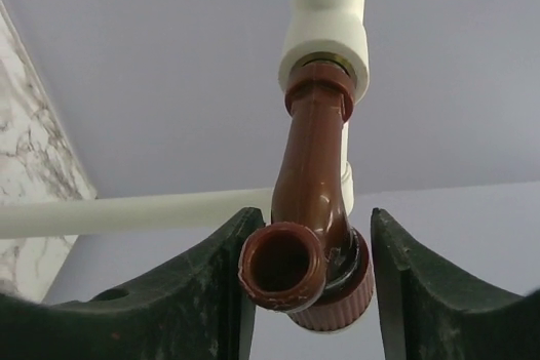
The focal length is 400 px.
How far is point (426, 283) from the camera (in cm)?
7.8
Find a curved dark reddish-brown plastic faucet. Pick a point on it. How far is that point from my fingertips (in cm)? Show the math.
Where the fingertips would meet: at (315, 216), depth ≈ 14.9 cm
Curved dark reddish-brown plastic faucet: at (304, 264), depth ≈ 9.7 cm
Forward = object depth − fingertip depth = 9.7 − 14.9 = -5.2 cm
Right of the fingertips ≈ -0.1 cm
Down from the fingertips ≈ 0.5 cm
Straight-line distance = √(forward² + right² + down²) = √((-5.2)² + (-0.1)² + 0.5²) = 5.2 cm
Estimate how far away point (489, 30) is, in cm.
56.7
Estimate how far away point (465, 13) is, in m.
0.550
